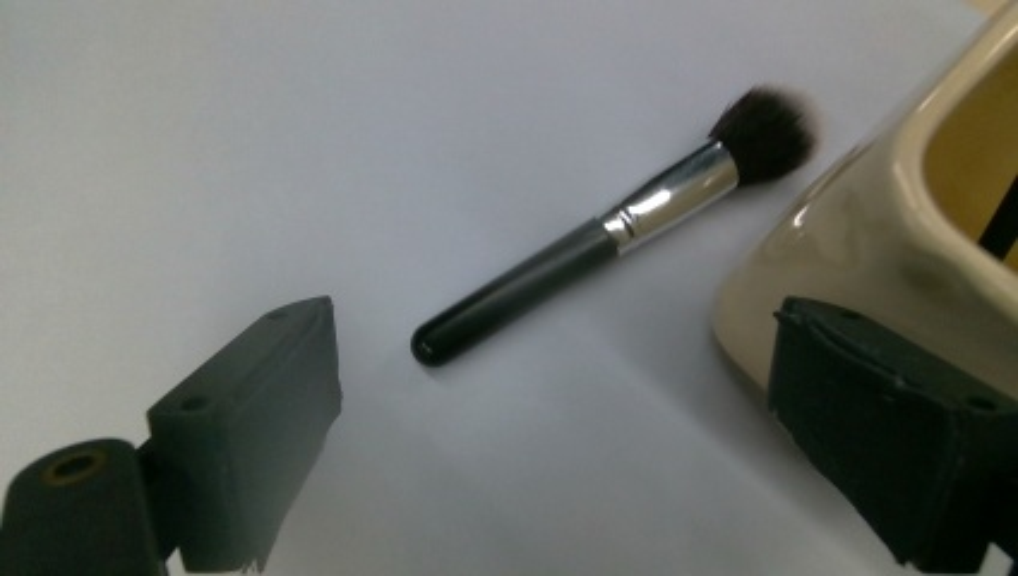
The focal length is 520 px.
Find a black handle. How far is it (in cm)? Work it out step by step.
Pixel: (584, 250)
Endpoints: (417, 354), (606, 236)
Size in the image = √((606 - 417)² + (354 - 236)²) = 223 px
Physical size ≈ 7.7 cm
Depth = focal length × physical size / size in the image = 520 × 7.7 / 223 = 18.0 cm
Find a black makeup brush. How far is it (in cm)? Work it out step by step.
Pixel: (757, 147)
Endpoints: (412, 346), (803, 111)
Size in the image = √((803 - 412)² + (346 - 111)²) = 456 px
Physical size ≈ 15.5 cm
Depth = focal length × physical size / size in the image = 520 × 15.5 / 456 = 17.7 cm
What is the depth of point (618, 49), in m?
0.217
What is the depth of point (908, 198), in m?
0.080
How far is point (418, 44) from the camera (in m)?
0.227
